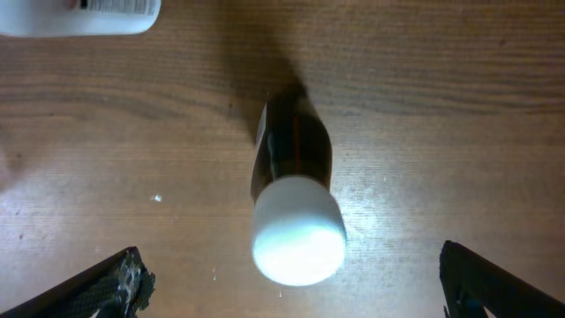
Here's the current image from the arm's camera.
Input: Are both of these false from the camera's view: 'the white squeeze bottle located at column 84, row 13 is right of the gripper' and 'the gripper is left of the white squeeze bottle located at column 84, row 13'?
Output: Yes
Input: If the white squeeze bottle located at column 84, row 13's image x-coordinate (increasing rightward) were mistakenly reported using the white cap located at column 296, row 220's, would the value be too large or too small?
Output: Too large
